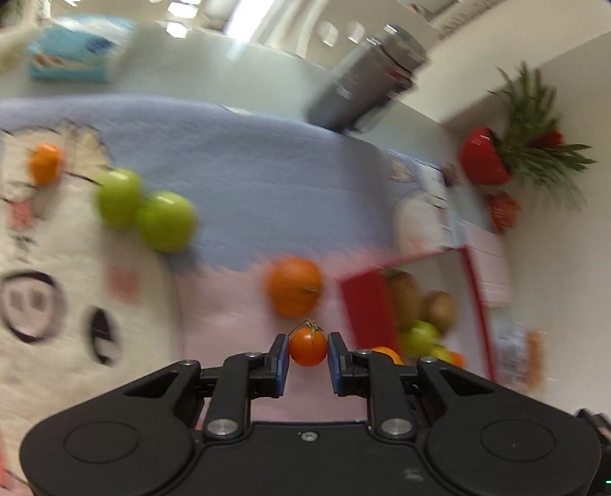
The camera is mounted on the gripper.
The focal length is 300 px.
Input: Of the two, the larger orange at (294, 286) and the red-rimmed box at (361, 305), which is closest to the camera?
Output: Going with the larger orange.
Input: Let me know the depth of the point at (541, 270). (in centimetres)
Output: That's 60.5cm.
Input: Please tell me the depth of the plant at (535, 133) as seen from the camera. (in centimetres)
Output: Estimated at 48.2cm.
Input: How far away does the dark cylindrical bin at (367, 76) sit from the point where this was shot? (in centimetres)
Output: Roughly 32.0cm.
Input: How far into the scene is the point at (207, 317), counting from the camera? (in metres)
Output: Its depth is about 0.248m.
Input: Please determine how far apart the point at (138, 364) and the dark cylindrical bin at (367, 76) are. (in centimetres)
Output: Around 39.2cm.
